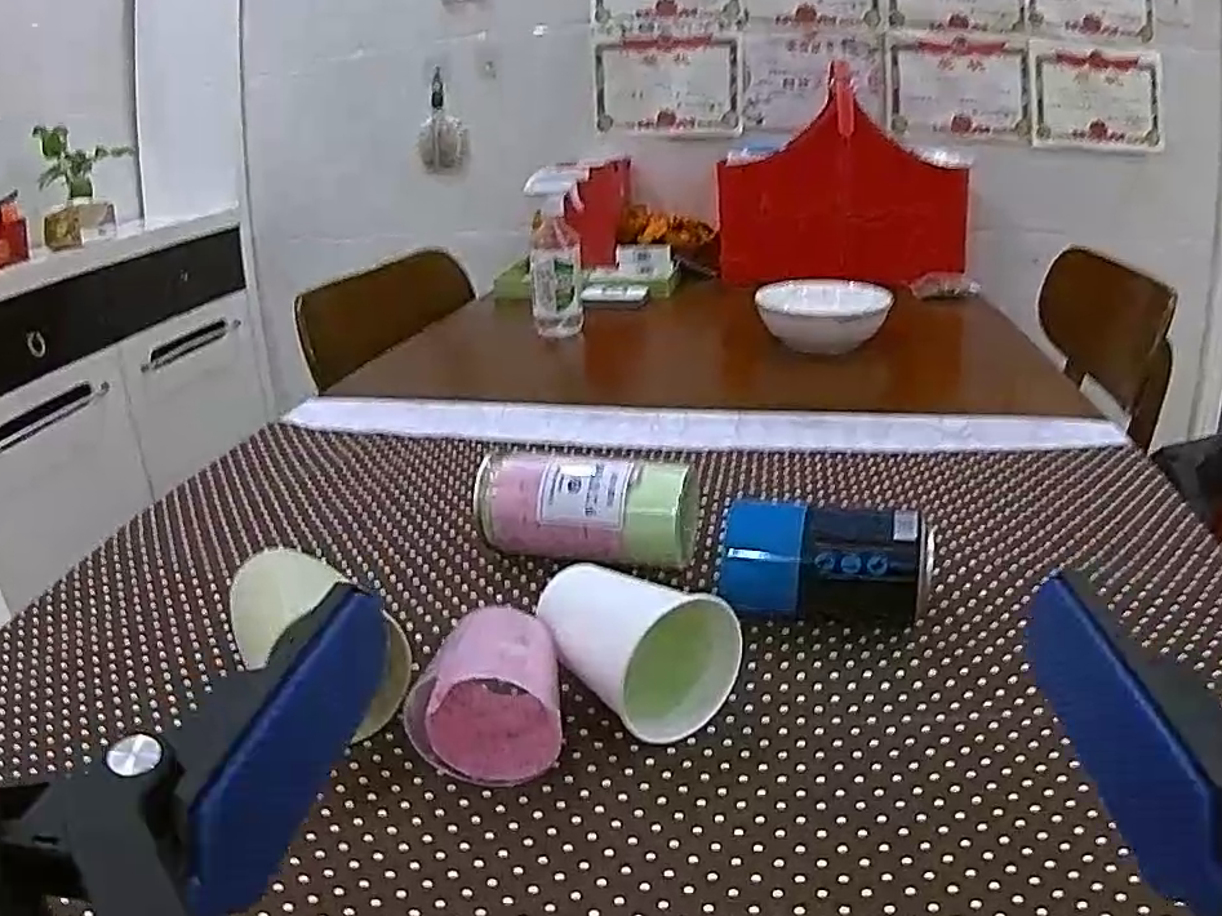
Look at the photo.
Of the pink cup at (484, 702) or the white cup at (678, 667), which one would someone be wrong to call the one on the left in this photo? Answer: the white cup
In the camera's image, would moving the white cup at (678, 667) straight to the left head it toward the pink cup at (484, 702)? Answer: yes
